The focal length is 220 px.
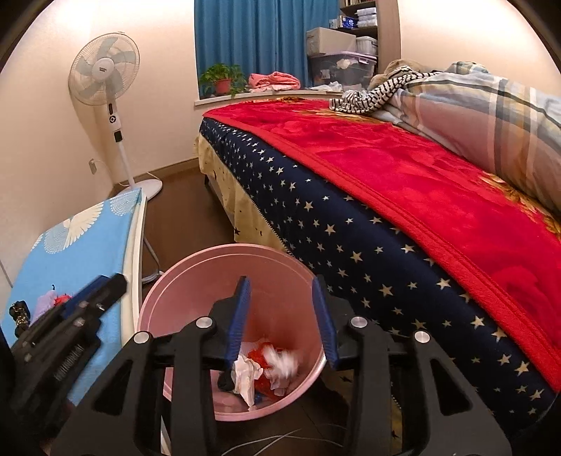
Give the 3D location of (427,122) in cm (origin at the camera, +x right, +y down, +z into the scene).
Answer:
(35.5, -26.0, 38.4)

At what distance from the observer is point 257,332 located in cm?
43.9

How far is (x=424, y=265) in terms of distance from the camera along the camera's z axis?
0.129 meters

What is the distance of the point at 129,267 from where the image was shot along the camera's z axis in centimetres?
28.4

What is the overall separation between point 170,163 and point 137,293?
139.6cm

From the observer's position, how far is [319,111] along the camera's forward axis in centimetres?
62.3

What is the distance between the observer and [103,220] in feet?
1.303

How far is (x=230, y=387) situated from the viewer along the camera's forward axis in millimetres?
321

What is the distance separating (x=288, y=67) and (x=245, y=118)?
1981mm

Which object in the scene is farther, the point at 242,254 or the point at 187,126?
the point at 187,126

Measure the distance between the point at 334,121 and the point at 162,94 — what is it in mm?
1285

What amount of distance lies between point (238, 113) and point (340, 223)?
563mm

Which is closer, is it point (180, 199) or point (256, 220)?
point (256, 220)

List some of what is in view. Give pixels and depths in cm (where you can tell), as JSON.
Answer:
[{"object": "blurred white tissue", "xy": [282, 363], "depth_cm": 36.4}, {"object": "standing fan", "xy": [105, 70]}, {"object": "bed", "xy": [386, 182], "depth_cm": 19.5}, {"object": "pink bin", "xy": [168, 274], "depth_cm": 28.4}]

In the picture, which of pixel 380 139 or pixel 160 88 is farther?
pixel 160 88

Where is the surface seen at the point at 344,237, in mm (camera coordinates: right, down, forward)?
(57, 7, 189)

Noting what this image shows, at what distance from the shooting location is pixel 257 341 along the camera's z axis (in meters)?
0.447

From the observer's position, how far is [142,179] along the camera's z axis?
129.1 cm
